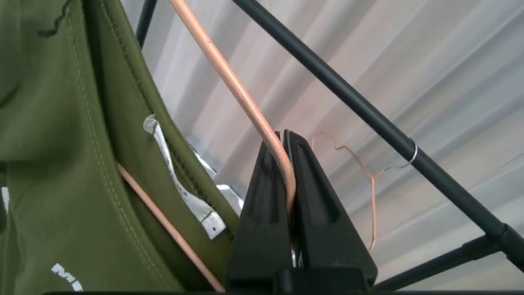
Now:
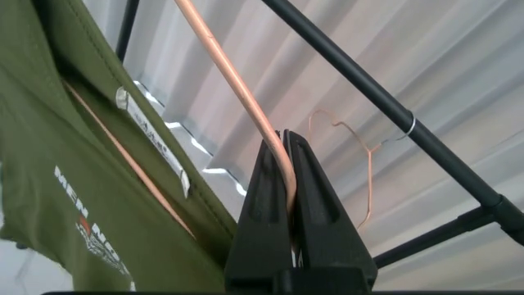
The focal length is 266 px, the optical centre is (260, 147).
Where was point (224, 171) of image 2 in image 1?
[228, 187]
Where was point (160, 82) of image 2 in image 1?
[166, 97]
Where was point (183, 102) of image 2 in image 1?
[188, 118]
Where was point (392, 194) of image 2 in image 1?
[395, 214]
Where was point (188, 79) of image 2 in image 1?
[194, 96]
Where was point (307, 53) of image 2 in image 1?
[310, 74]
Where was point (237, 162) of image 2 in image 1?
[240, 178]
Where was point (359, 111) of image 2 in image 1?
[358, 133]
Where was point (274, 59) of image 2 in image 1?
[278, 79]
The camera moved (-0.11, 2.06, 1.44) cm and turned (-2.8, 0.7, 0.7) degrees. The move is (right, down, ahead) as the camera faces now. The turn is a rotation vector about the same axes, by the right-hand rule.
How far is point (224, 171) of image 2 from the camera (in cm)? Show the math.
In image 1: (228, 187)
Lens distortion: small
Corrected for the turn = (228, 187) rotated by (2.8, -0.7, -0.7) degrees = (225, 174)
Parallax in y = 174 - 171 = 3 px, too small to triangulate
Depth: about 161.8 cm
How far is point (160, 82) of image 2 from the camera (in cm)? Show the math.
In image 1: (166, 97)
Lens distortion: small
Corrected for the turn = (166, 97) rotated by (2.8, -0.7, -0.7) degrees = (161, 84)
Parallax in y = 84 - 82 = 2 px, too small to triangulate
Depth: about 160.5 cm
